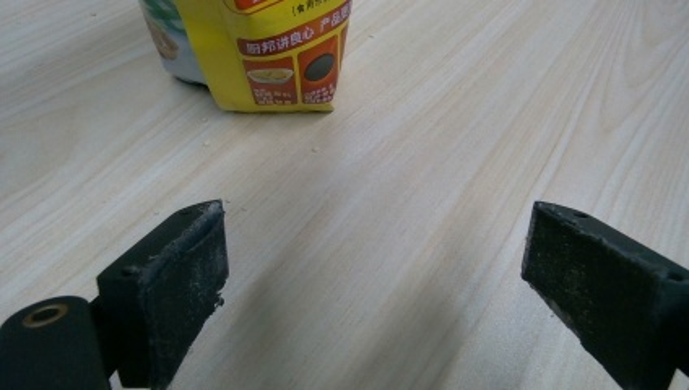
Tell me the distance from the camera to the yellow pouch at (268, 52). In centimetres, please. Leave out the unit. -> 11.0
From where the camera is, is the surface at (592, 203) the more distant one compared to the surface at (215, 296)? -> Yes.
how far away is the surface at (592, 203) from the yellow pouch at (268, 52)
In centimetres, please. Leave out the unit. -> 13.5
